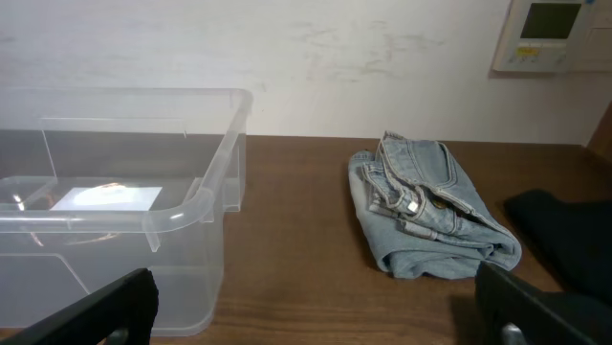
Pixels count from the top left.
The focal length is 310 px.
<question>Which has the lower depth value, the container at (x=207, y=195) or the wall panel at (x=554, y=34)?</question>
<answer>The container</answer>
<question>From this vantage point, how far off is the spot at (x=124, y=328)?</question>
<answer>81mm</answer>
<question>What is the true 3D distance from the container at (x=207, y=195) to the wall panel at (x=554, y=34)?</question>
<answer>653mm</answer>
<question>Which of the spot at (x=104, y=28) or the spot at (x=390, y=228) is the shorter distance from the camera?</question>
<answer>The spot at (x=390, y=228)</answer>
<question>am i right that the spot at (x=510, y=241) is further from camera than the spot at (x=474, y=99)
Write 1 for yes and 0 for no.</question>
<answer>0</answer>
<question>Which of these two is further from the camera: the spot at (x=362, y=219), the spot at (x=570, y=129)?</question>
<answer>The spot at (x=570, y=129)</answer>
